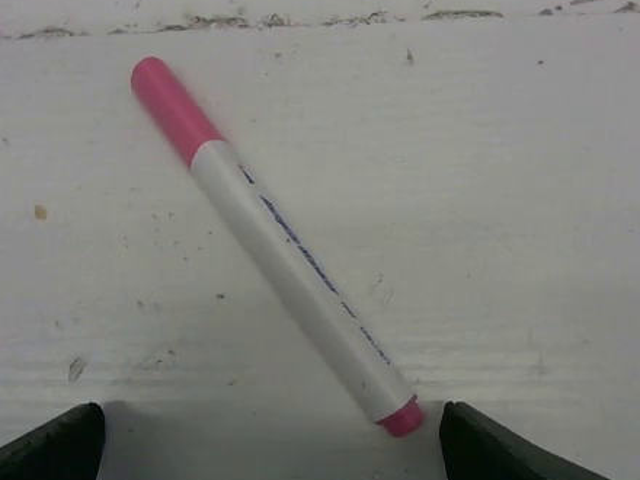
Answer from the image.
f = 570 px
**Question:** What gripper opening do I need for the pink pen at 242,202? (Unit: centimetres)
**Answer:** 1.4

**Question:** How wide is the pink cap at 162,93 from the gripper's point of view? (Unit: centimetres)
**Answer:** 1.2

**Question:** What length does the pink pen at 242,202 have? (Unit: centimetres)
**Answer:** 12.5

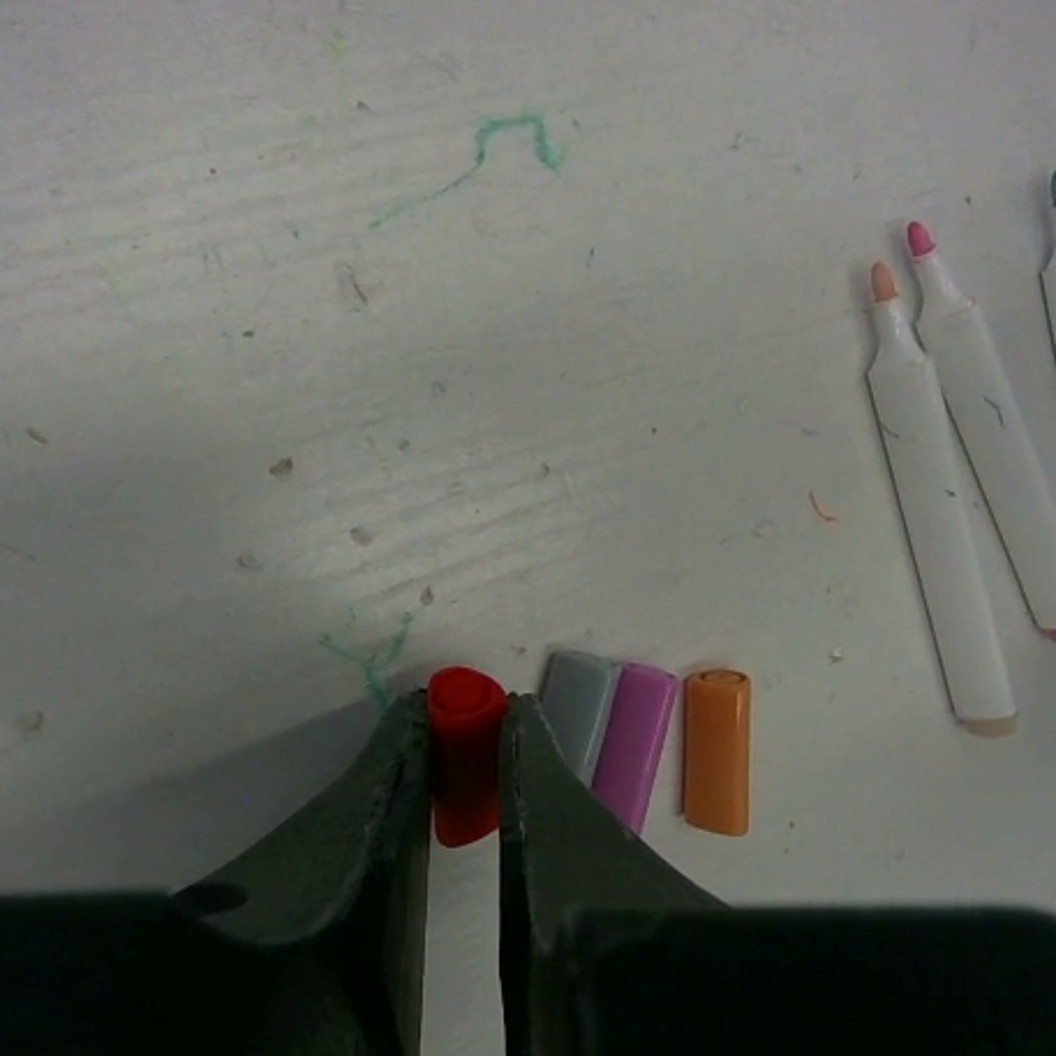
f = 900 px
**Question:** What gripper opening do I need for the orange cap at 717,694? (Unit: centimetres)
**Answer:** 1.2

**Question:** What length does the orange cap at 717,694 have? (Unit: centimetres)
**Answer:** 3.2

